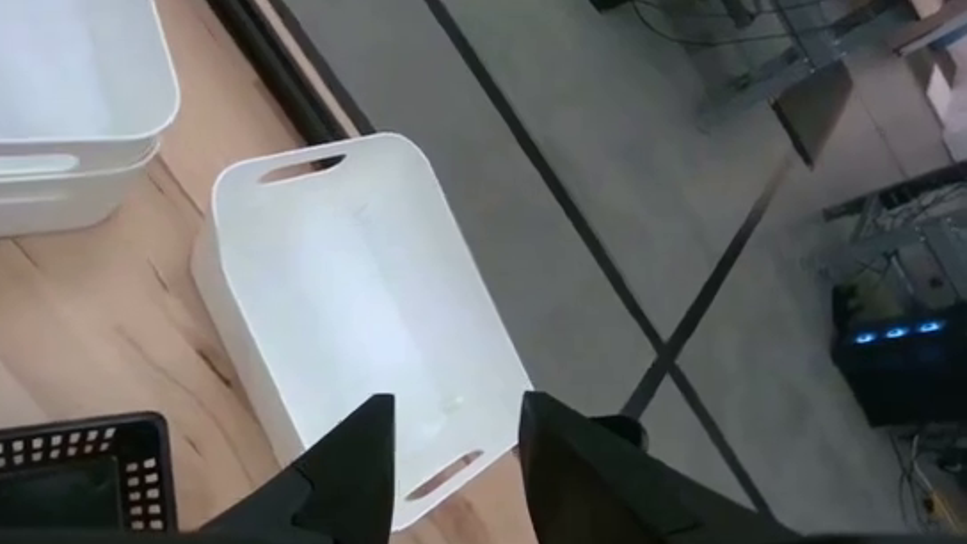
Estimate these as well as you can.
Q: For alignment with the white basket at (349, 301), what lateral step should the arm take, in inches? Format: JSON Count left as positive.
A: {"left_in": 2.1}
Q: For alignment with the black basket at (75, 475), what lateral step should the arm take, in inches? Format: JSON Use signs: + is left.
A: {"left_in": 6.8}
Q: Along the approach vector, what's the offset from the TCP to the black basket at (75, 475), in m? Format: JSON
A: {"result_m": 0.137}
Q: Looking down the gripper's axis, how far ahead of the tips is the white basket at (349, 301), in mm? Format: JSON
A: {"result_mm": 277}
